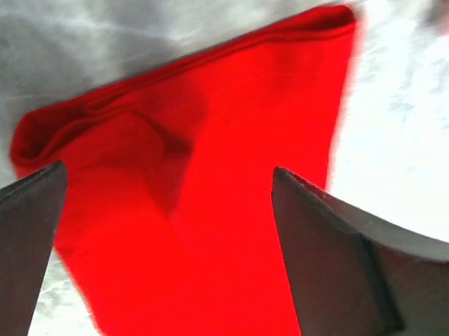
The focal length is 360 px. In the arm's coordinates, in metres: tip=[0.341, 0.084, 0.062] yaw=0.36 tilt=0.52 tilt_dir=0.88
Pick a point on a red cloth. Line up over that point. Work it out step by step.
Red cloth: pixel (170, 151)
Where the gripper would land: (133, 120)
Offset right in the image ≈ 0.019 m
Offset up in the image ≈ -0.026 m
Image right, in the arm's axes = (cos(yaw), sin(yaw)) = (cos(0.36), sin(0.36)) = (0.936, 0.352)
Image up, in the arm's axes = (-sin(yaw), cos(yaw)) = (-0.352, 0.936)
Move = offset right · image right + offset up · image up = 0.019 · (0.936, 0.352) + (-0.026) · (-0.352, 0.936) = (0.027, -0.018) m
New position = tip + move = (0.341, 0.084) + (0.027, -0.018) = (0.368, 0.066) m
Length of the move = √(0.027² + (-0.018)²) = 0.032 m
Lined up before the move (within 0.02 m)? 0.032 ≥ 0.02, so no
